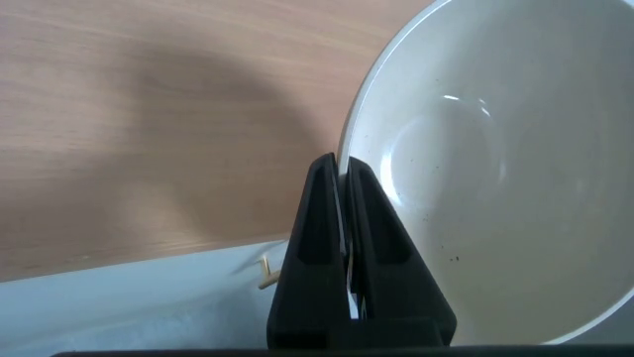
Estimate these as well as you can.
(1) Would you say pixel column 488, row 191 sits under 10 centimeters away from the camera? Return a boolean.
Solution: False
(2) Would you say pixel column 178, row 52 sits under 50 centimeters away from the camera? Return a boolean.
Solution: True
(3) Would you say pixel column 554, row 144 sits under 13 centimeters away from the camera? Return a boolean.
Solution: False
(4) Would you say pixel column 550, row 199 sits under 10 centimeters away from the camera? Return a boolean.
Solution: False
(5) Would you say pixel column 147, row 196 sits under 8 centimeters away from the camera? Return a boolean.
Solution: False
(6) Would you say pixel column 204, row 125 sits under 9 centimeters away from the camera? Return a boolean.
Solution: False
